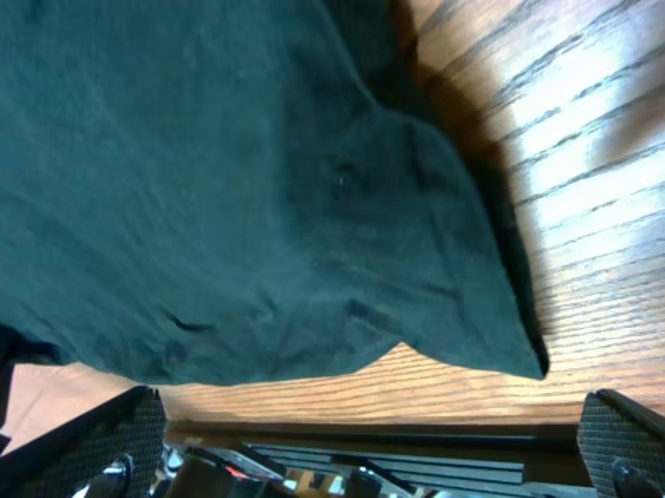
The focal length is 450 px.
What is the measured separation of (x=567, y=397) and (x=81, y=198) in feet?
0.733

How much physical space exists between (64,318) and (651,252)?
34.2 cm

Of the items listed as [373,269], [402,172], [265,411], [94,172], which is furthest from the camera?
[265,411]

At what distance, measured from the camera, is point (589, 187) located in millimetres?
103

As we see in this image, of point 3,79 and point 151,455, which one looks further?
point 3,79

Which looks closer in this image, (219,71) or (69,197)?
(219,71)

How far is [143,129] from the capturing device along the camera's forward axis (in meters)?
0.150

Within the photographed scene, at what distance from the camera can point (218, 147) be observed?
14.2 centimetres

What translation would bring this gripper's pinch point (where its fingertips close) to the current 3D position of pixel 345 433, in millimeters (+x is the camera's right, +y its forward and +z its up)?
(2, 234, -101)

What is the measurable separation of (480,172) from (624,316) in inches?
2.72

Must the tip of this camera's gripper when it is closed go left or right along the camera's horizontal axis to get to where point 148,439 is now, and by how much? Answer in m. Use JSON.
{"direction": "left", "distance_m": 0.045}

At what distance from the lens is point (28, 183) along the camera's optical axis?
0.693ft

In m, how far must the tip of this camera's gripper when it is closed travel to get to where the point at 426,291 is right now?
0.057

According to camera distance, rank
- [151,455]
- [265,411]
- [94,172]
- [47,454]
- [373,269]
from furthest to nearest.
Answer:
[265,411] > [94,172] > [373,269] > [151,455] > [47,454]

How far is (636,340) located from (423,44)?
0.385ft

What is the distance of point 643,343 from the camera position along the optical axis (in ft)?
0.452

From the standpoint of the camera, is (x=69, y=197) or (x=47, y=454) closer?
(x=47, y=454)

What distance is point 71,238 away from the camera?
0.235 metres

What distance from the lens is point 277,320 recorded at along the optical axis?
8.28 inches

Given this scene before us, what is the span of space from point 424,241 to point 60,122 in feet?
0.441

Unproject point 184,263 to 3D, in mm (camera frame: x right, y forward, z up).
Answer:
(-63, 201, -6)

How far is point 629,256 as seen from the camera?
0.374 feet

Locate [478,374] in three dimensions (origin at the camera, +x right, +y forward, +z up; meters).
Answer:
(0.065, 0.195, -0.056)

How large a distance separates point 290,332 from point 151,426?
120 millimetres

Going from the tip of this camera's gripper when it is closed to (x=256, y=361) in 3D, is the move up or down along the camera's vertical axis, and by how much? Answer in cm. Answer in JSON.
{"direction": "down", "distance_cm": 2.6}

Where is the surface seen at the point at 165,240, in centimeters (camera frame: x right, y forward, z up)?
(-6.9, 19.3, 0.4)

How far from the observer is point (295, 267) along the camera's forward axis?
16.1 cm
